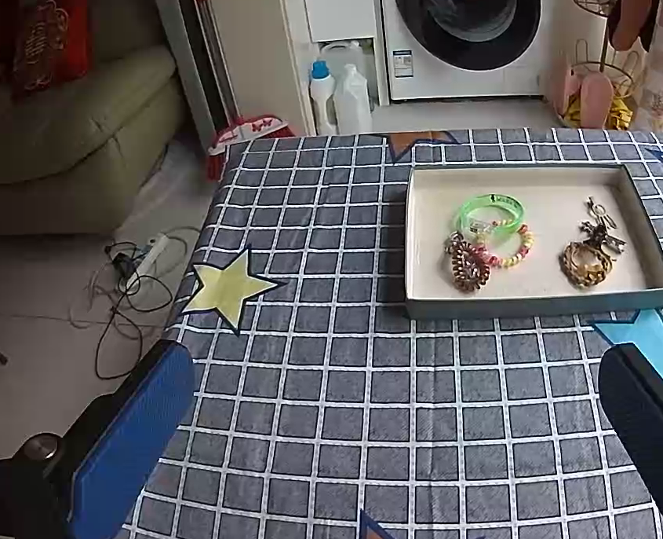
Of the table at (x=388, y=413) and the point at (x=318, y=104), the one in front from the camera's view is the table at (x=388, y=413).
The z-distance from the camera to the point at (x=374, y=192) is 62.7 centimetres.
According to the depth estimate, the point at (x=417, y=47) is 150.4 centimetres from the camera.
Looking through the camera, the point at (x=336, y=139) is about 71.8 centimetres away.
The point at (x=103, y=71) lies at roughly 122.6 centimetres from the camera.
